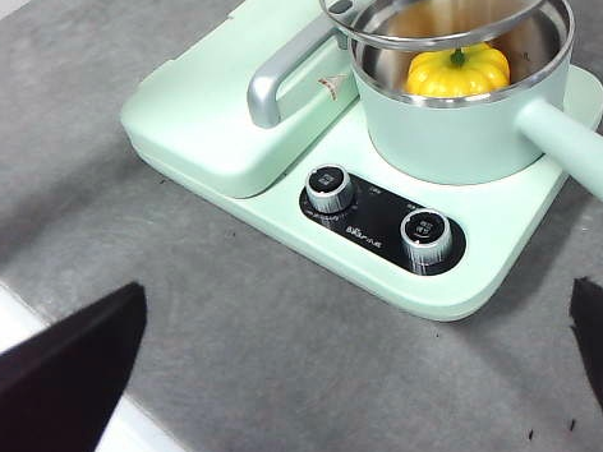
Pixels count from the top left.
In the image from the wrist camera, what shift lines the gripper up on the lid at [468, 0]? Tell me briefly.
Needs 0.077 metres right and 0.031 metres up to point at the lid at [468, 0].
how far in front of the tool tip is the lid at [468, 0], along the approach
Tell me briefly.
Something like 0.311 metres.
